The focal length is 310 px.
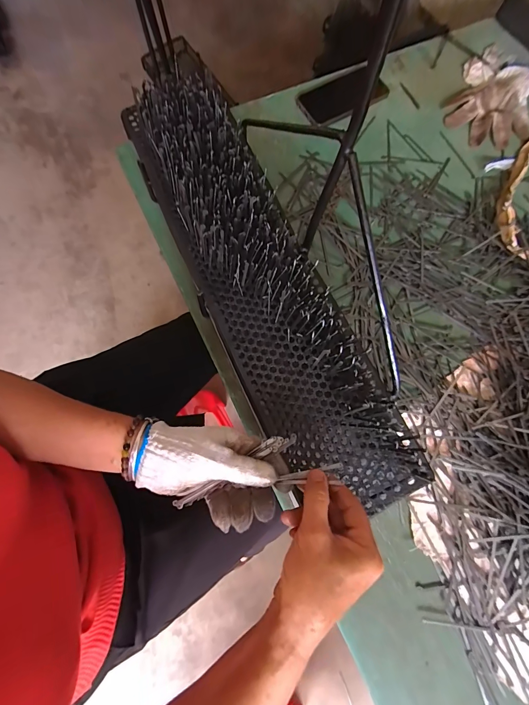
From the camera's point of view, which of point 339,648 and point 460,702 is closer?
point 460,702

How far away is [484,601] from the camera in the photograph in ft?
1.256

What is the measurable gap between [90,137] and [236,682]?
167.6 centimetres

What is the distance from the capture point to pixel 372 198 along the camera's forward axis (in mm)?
527

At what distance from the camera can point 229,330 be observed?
1.221 feet

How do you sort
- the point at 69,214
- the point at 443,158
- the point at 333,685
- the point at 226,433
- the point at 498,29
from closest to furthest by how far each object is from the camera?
the point at 226,433 < the point at 443,158 < the point at 498,29 < the point at 333,685 < the point at 69,214

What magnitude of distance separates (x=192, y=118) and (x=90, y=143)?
3.918 ft

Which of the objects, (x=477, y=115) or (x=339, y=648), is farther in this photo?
(x=339, y=648)

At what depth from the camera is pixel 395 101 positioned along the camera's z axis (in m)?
0.586

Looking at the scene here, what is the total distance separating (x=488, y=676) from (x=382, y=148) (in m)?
0.768

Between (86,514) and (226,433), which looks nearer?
(226,433)

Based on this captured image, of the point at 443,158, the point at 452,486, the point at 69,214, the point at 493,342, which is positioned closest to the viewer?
the point at 452,486

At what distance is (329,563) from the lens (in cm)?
23.7

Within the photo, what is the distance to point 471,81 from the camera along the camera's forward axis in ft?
1.981

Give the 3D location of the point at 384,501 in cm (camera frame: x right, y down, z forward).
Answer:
(12.5, 15.5, 32.7)

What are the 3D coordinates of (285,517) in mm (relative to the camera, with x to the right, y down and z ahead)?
(19, 147, 281)

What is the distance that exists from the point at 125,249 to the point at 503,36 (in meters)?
1.181

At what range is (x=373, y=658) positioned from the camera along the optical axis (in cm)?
36.4

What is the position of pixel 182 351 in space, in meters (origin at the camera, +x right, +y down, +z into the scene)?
(-0.145, -0.001, 0.561)

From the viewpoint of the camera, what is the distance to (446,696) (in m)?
0.358

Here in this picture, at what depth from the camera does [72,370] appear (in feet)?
1.622

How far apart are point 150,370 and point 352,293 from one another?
1.185ft

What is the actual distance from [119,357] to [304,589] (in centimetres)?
43.7
